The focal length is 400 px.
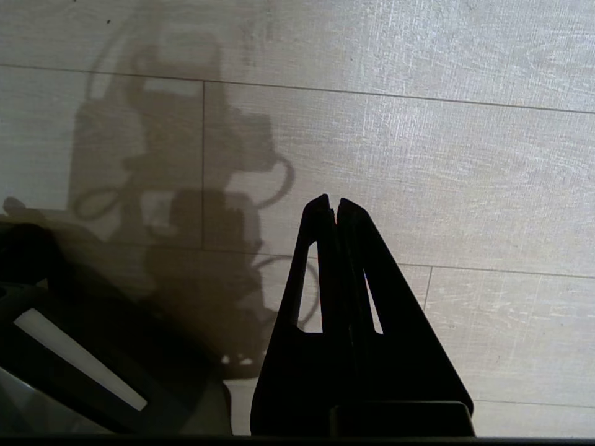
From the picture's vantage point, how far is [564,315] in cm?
51.7

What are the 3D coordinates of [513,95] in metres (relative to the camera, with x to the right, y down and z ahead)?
(0.238, -0.141, 0.435)

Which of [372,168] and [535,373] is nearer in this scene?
[372,168]

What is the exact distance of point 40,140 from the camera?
463mm

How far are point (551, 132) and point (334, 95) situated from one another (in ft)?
0.819

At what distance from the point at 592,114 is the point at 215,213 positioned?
445mm

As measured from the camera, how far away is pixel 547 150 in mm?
451

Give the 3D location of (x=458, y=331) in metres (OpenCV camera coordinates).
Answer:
(0.213, 0.143, 0.523)

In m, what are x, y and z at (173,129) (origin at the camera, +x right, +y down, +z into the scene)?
(-0.140, -0.106, 0.456)

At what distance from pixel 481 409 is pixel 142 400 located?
468 mm

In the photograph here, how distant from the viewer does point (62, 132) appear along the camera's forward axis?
0.460 meters

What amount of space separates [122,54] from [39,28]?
9.0cm

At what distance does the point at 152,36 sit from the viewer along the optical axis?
0.427 metres

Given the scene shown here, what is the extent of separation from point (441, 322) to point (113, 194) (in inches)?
17.40

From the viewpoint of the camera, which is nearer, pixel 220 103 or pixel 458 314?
pixel 220 103

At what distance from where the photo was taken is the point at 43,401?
26.4 cm

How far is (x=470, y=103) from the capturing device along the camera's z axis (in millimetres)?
438

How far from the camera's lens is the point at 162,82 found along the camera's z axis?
44.1 centimetres

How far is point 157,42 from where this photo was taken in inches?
16.89

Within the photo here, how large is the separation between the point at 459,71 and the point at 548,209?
0.653ft

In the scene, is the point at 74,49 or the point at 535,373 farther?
the point at 535,373
